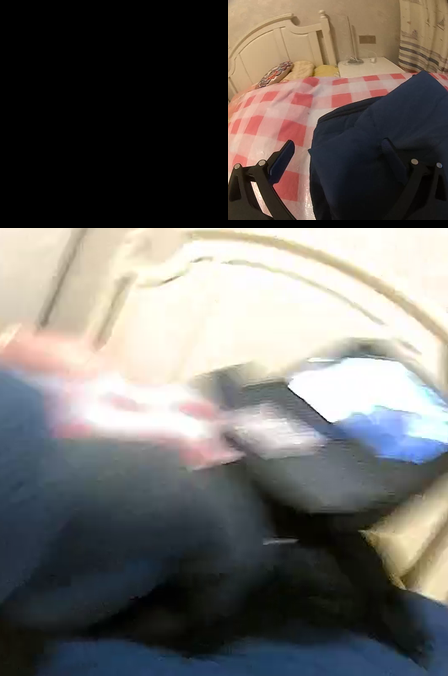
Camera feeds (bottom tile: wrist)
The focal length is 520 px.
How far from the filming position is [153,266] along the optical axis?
1.720 m

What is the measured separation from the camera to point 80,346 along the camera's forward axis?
1.715m

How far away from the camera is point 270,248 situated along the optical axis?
144.0 cm

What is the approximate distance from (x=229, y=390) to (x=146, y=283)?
1.620 metres

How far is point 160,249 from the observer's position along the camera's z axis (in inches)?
69.31

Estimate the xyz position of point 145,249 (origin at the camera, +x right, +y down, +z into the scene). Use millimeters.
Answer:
(-246, -750, 1801)

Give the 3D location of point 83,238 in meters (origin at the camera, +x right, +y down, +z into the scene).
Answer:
(-0.529, -0.919, 2.012)

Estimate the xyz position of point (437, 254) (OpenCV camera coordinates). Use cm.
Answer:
(57.6, -53.7, 122.6)

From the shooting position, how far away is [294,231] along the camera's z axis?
1.471 m

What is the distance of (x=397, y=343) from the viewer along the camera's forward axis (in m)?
1.232

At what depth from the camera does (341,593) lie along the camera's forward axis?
0.198 meters

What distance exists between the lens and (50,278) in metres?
2.076

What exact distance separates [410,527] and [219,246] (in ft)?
3.221

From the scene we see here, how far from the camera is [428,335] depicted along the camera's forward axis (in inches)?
46.63
